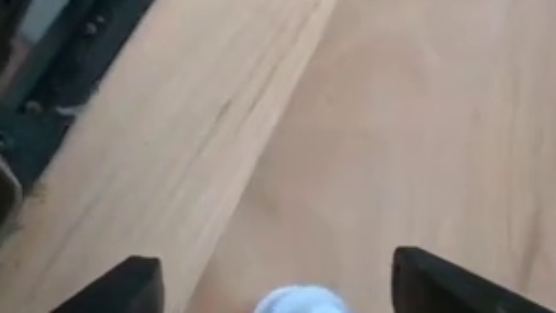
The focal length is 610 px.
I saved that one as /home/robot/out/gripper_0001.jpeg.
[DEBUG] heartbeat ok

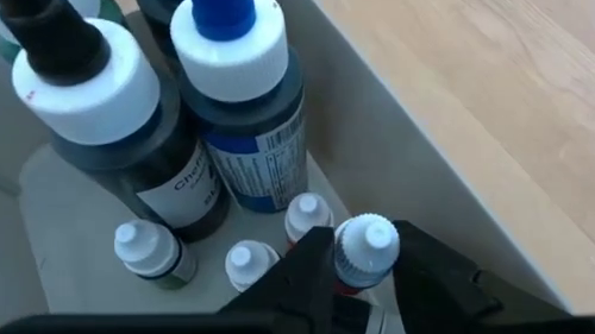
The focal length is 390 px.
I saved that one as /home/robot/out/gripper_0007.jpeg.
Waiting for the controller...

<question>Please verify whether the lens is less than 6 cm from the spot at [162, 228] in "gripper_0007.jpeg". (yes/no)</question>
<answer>no</answer>
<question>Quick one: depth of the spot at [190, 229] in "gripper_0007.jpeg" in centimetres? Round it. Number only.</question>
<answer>15</answer>
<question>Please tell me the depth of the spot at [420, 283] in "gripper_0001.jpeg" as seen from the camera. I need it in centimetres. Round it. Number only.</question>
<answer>10</answer>
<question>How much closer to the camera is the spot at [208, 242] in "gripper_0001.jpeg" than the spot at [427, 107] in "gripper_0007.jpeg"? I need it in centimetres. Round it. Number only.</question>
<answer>6</answer>
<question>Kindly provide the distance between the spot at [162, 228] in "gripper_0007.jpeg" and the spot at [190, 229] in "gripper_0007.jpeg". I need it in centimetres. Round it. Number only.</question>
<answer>2</answer>
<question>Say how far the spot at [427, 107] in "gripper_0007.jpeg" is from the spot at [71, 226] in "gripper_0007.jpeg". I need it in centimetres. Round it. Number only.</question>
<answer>17</answer>
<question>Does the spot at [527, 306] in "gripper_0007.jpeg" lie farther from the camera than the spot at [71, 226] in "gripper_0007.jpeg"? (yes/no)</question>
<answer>no</answer>
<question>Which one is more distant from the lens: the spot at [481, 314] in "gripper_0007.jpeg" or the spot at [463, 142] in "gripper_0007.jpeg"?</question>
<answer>spot at [463, 142] in "gripper_0007.jpeg"</answer>
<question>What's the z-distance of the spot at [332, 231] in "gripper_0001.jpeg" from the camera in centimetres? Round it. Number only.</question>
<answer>14</answer>
